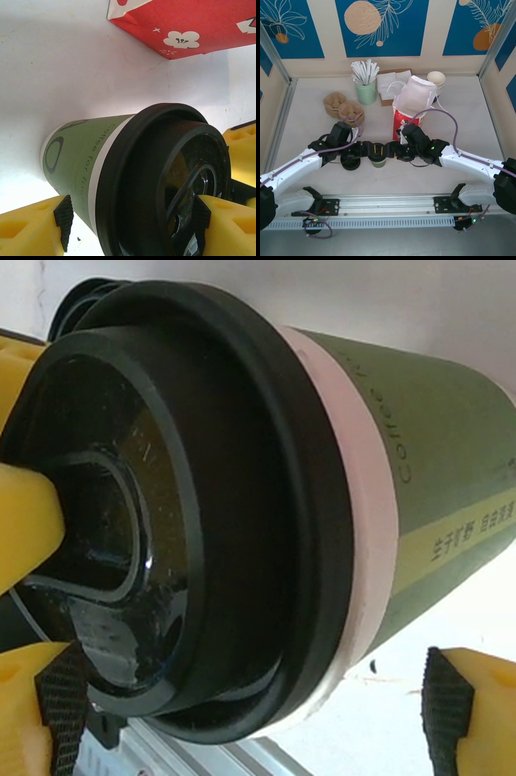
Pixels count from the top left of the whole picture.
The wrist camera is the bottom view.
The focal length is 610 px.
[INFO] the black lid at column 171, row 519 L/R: left
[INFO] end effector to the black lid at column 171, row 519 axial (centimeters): 1.2
